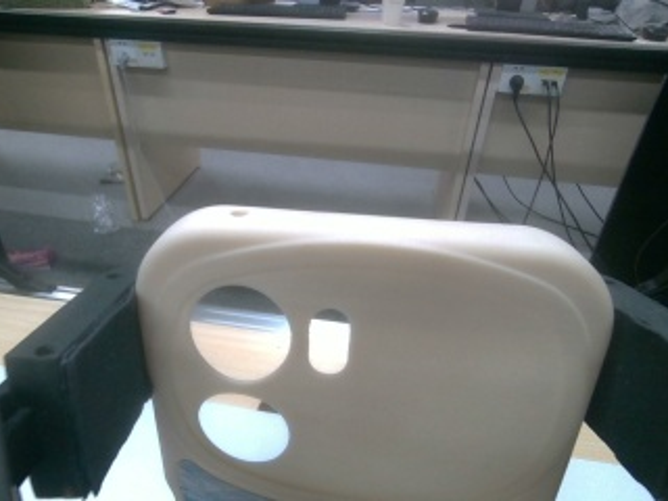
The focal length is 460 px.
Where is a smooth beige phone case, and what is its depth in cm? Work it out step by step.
Location: (378, 366)
Edge pixels: (147, 353), (604, 353)
Size in the image = 604 - 147 = 457 px
Physical size ≈ 8.0 cm
Depth = focal length * physical size / size in the image = 460 * 8.0 / 457 = 8.1 cm
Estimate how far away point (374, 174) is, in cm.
227.2
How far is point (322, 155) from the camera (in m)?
1.539
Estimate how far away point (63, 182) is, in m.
2.079
